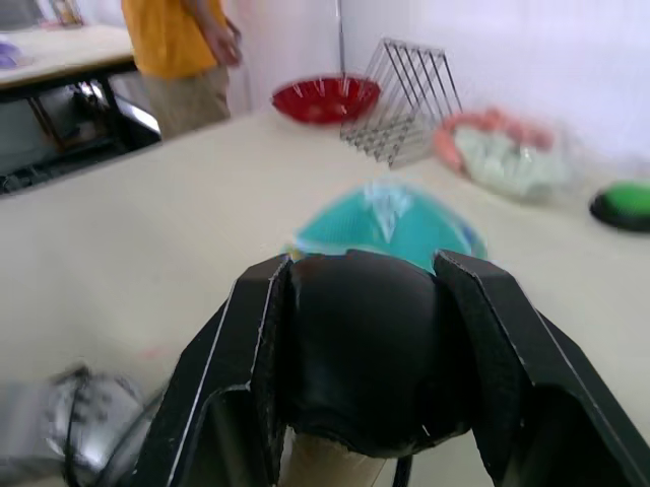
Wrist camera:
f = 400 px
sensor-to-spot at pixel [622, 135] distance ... 633mm
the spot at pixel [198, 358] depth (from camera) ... 62mm
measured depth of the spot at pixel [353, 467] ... 86mm
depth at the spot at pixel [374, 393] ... 65mm
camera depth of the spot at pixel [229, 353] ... 61mm
